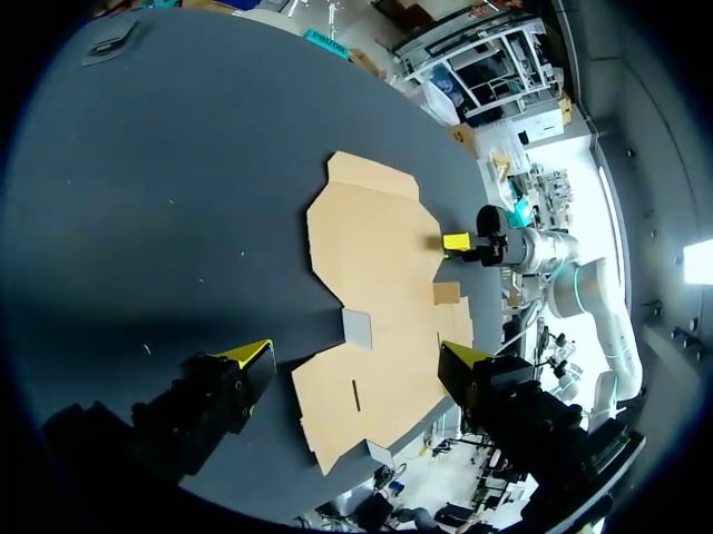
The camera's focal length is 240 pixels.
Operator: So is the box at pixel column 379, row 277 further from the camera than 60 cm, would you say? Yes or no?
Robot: no
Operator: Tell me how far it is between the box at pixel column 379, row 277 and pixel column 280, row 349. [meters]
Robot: Roughly 0.146 m in a straight line.
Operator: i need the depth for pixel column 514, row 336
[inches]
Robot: Approximately 41.7 in.
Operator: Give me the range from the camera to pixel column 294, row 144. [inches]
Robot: Roughly 8.9 in from the viewpoint.
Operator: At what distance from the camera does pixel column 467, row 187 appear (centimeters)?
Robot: About 58.0 cm from the camera.
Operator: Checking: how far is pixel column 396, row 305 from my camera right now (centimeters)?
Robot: Estimated at 30.1 cm.
